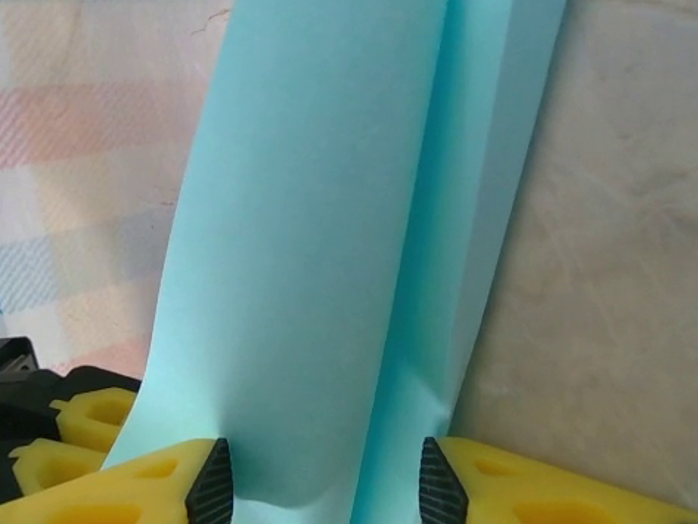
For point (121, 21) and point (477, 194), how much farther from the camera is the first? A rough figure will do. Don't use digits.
Eight centimetres.

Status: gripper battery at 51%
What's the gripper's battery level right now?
The gripper's battery is at 51%.

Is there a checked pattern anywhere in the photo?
Yes, the cloth on the left has a pale checked pattern.

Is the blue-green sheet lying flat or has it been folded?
It's folded.

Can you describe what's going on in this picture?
A folded turquoise sheet that looks like paper runs down the middle of the view, between two yellow gripper fingers with black ridged tips. To the left is a pale checked cloth, and to the right is a beige, marbled-looking surface.

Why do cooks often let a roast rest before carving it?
Resting helps the meat hold on to its juices, so less runs out when it's cut.

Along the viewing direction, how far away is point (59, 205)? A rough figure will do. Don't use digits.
Twenty-eight centimetres.

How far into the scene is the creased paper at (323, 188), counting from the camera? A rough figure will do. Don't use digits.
Eight centimetres.

